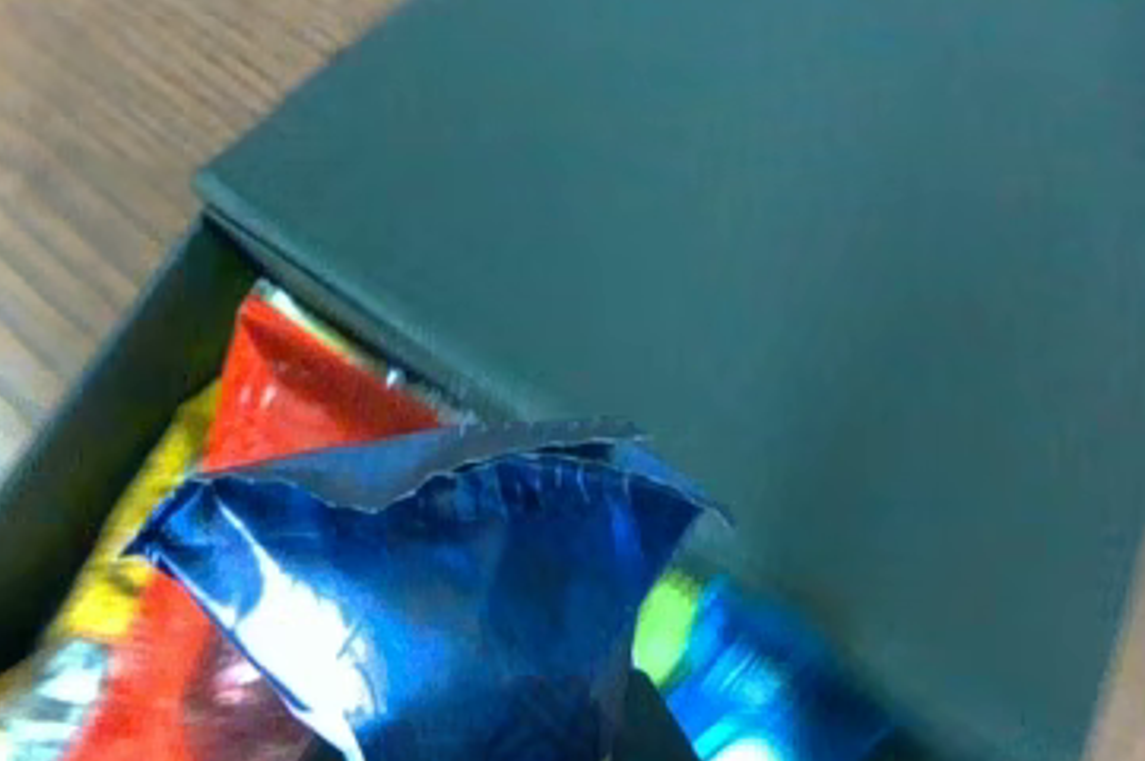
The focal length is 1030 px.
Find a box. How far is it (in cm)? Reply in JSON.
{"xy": [765, 175], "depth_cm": 23.6}
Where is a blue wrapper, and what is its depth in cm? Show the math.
Position in the image: (420, 569)
Endpoints: (339, 747), (692, 492)
Size in pixels = √((692 - 339)² + (747 - 492)²) = 435 px
True size ≈ 3.2 cm
Depth = focal length · true size / size in pixels = 1030 · 3.2 / 435 = 7.6 cm
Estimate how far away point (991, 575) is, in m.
0.20
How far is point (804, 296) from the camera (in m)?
0.22
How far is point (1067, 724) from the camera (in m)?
0.19
